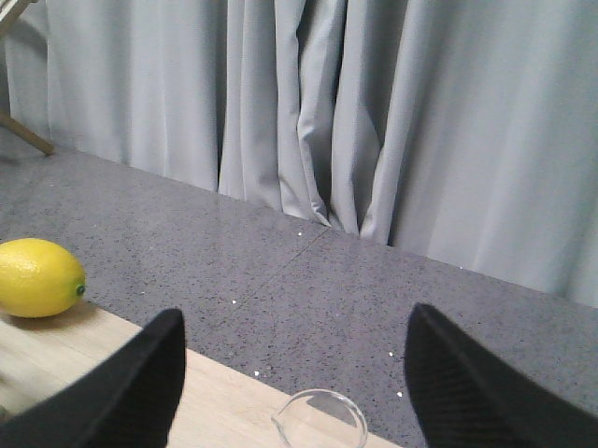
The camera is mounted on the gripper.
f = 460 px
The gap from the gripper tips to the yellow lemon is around 0.32 m.
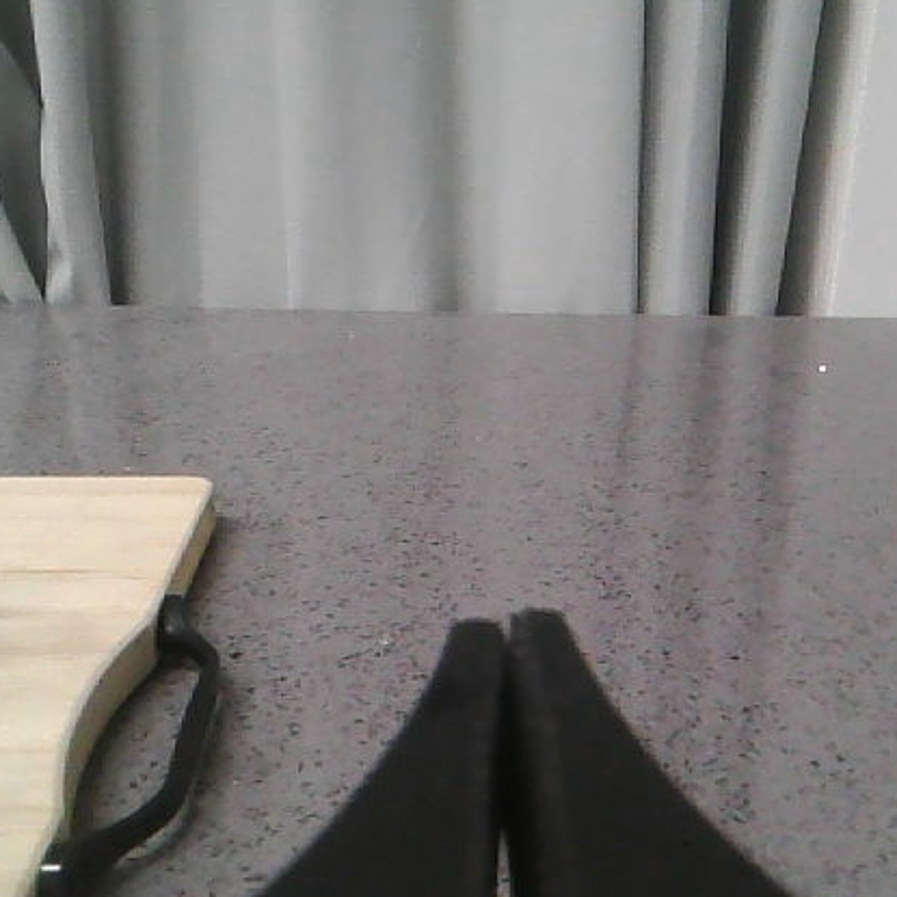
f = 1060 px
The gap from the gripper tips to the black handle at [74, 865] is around 0.14 m.
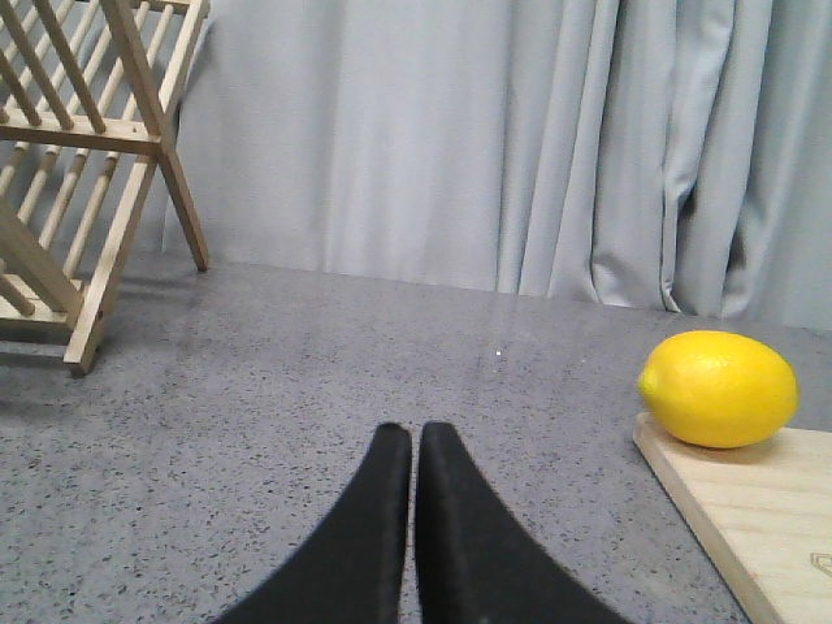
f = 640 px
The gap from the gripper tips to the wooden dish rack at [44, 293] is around 0.34 m.
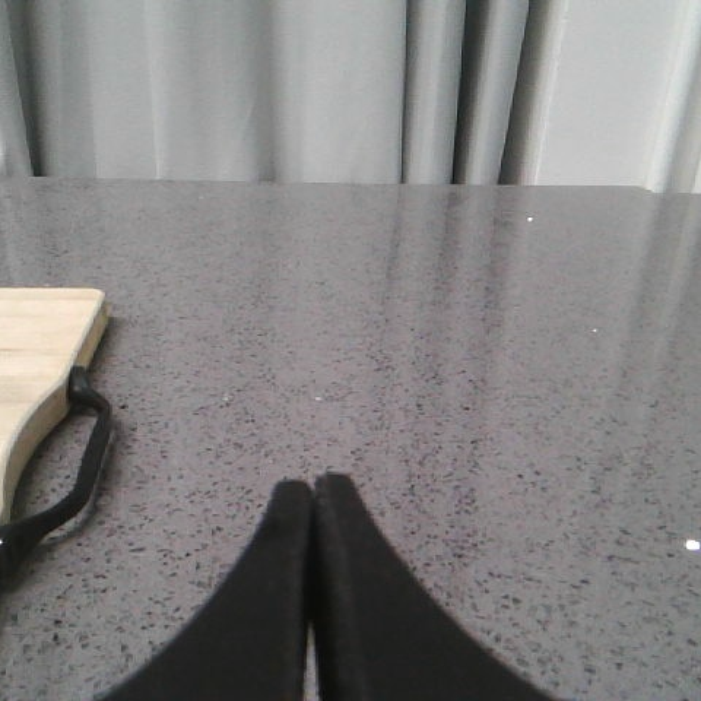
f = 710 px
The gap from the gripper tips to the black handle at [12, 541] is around 0.13 m.
